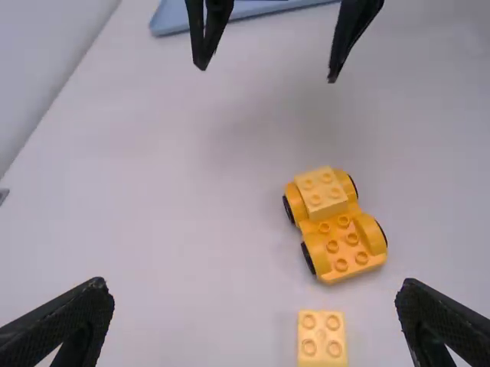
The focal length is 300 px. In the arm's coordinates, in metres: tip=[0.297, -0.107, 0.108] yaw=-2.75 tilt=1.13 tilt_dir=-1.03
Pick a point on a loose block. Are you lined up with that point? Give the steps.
Loose block: pixel (322, 338)
Spot straight below the gripper: (315, 353)
Error right in the picture ≈ 0.006 m
Error up in the picture ≈ 0.008 m
Picture right, in the arm's axes = (cos(yaw), sin(yaw)) = (cos(-2.75), sin(-2.75)) = (-0.924, -0.382)
Picture up, in the arm's axes = (-sin(yaw), cos(yaw)) = (0.382, -0.924)
Move = error right × picture right + error up × picture up = 0.006 × (-0.924, -0.382) + 0.008 × (0.382, -0.924) = (-0.002, -0.010) m
New position = tip + move = (0.297, -0.107) + (-0.002, -0.010) = (0.295, -0.117) m
Length of the move = √((-0.002)² + (-0.010)²) = 0.010 m
Lined up (within 0.02 m)? 0.010 < 0.02, so yes
